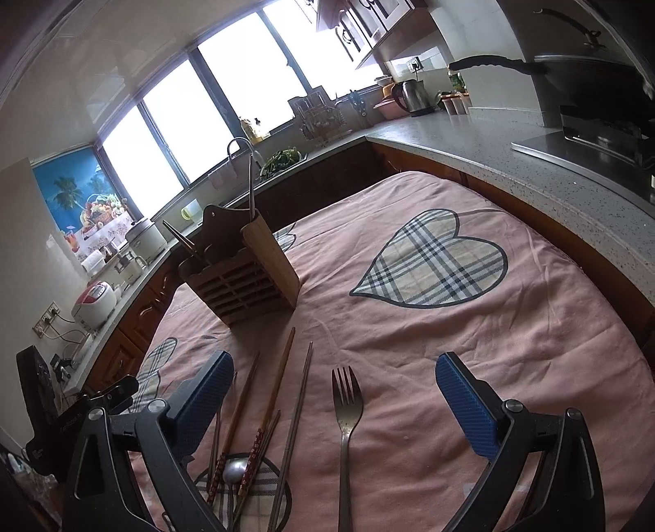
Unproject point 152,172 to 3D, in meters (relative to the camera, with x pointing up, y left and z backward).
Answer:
(1.024, 1.713, -1.776)

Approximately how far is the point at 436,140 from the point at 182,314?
2.635ft

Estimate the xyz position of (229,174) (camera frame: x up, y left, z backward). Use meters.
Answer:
(0.820, 0.805, -1.713)

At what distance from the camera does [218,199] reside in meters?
1.816

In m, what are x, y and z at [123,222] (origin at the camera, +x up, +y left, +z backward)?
(0.553, 2.002, -1.735)

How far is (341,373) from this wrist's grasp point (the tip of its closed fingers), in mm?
126

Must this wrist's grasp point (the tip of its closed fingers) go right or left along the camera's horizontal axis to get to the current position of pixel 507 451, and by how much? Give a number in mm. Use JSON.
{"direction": "right", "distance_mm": 46}

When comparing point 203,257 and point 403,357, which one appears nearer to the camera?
point 403,357

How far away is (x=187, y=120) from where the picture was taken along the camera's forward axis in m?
1.589

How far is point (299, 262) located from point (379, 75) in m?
1.956

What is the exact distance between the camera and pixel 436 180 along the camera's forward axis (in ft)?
1.530

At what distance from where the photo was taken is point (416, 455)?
143 mm

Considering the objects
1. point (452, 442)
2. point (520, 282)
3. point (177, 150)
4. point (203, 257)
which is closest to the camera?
point (452, 442)

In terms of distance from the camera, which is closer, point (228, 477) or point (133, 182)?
point (228, 477)

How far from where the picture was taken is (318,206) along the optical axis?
1403 millimetres

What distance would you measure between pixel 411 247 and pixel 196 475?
410 millimetres

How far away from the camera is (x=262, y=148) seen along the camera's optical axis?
163.2 centimetres

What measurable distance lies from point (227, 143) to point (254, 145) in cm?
37.6

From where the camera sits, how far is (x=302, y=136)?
5.267ft

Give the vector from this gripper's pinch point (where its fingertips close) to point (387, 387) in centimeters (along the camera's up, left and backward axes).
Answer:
(-5.8, -4.7, -7.7)

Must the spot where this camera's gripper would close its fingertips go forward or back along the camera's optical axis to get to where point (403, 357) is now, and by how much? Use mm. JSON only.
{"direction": "forward", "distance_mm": 94}

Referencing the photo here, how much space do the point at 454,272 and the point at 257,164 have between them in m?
1.711

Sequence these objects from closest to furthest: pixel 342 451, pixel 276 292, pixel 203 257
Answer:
pixel 342 451 < pixel 276 292 < pixel 203 257

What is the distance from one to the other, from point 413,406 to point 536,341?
119 millimetres

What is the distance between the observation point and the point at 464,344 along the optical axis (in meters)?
0.198

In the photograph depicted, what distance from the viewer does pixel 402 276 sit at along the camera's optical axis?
310mm

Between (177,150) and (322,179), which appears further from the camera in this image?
(177,150)
